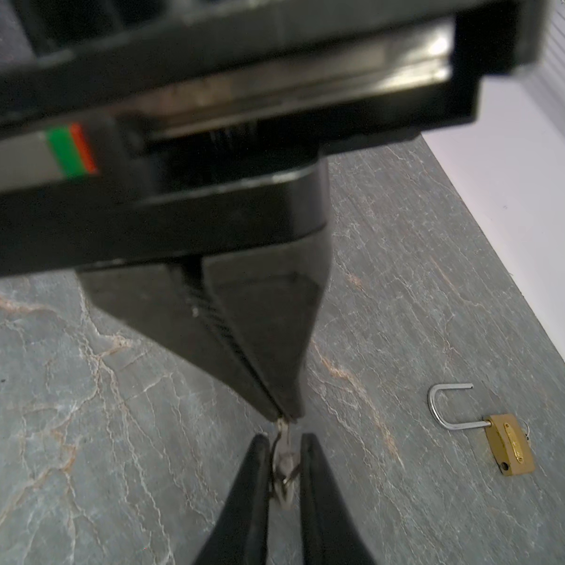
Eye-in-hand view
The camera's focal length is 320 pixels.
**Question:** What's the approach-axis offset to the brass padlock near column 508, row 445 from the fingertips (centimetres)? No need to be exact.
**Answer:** 17 cm forward.

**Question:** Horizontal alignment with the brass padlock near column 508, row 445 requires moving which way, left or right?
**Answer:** I'd say right.

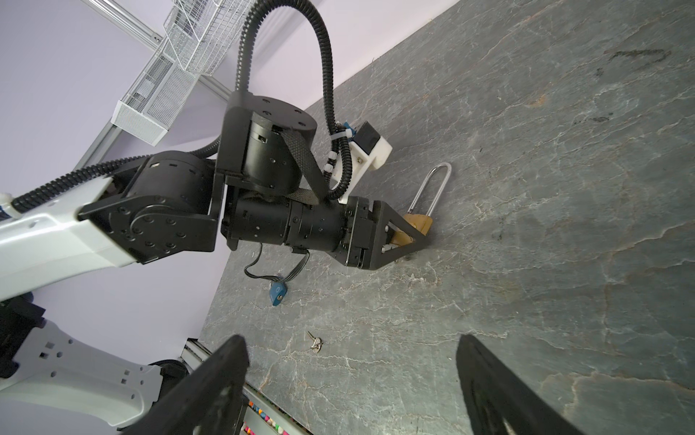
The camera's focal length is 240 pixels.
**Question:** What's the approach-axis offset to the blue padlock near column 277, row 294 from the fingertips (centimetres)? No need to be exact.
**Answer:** 29 cm forward.

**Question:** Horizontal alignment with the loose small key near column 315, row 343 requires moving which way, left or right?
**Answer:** I'd say left.

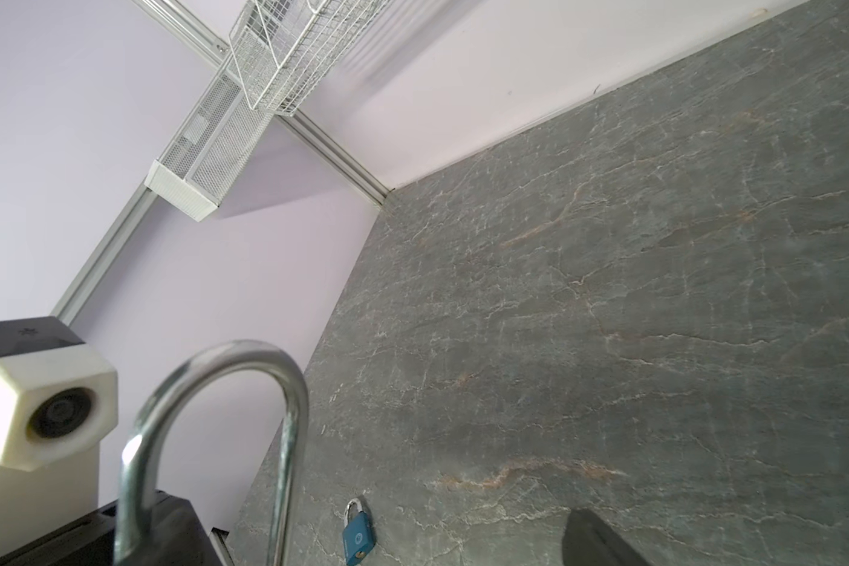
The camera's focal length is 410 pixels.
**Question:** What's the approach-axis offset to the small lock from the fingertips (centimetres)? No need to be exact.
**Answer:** 22 cm forward.

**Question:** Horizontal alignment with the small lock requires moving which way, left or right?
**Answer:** I'd say left.

